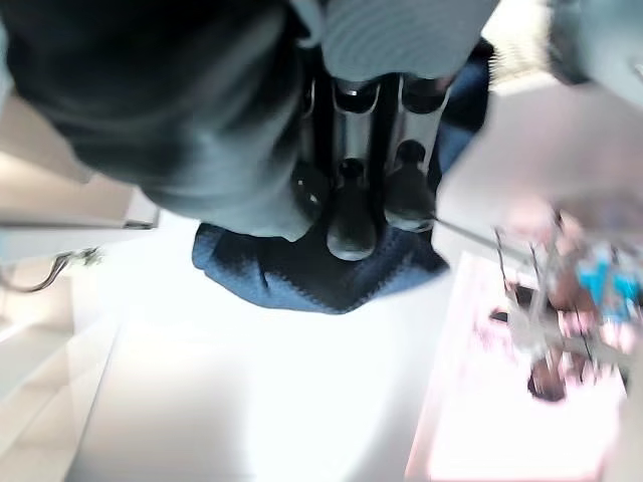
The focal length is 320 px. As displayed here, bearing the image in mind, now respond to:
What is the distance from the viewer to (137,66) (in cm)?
4.7

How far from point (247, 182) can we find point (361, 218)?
0.038 m

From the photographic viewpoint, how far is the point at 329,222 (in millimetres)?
97

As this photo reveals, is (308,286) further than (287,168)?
Yes

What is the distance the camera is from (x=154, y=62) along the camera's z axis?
0.047 meters

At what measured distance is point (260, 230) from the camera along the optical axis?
0.303 feet

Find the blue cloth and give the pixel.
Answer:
(302,277)

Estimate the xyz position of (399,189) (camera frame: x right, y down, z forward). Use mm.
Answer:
(27, -19, 91)

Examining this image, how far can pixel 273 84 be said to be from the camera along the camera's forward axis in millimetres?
60

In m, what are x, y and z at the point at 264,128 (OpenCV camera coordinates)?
(-0.008, -0.025, 0.063)

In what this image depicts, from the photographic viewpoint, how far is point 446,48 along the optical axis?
61mm

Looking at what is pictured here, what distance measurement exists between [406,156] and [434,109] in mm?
14

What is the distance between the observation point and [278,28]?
0.172 ft

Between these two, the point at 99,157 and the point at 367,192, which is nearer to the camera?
the point at 99,157

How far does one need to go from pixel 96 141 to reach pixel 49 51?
0.016 metres

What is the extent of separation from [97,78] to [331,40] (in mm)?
40

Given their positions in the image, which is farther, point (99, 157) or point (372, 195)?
point (372, 195)

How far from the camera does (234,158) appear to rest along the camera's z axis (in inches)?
2.50
